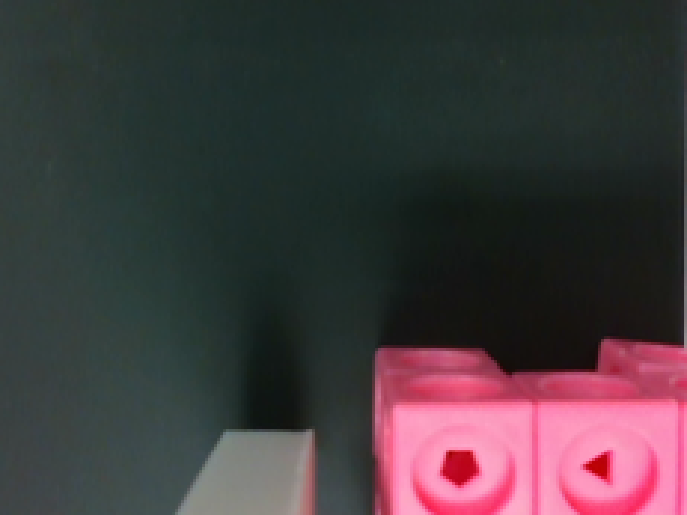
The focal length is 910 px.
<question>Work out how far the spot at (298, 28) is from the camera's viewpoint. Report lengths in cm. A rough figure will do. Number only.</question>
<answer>16</answer>
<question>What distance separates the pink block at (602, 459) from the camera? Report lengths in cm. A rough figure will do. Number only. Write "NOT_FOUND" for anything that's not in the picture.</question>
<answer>13</answer>
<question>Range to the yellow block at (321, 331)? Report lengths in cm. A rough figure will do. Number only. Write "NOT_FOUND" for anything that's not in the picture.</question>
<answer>NOT_FOUND</answer>
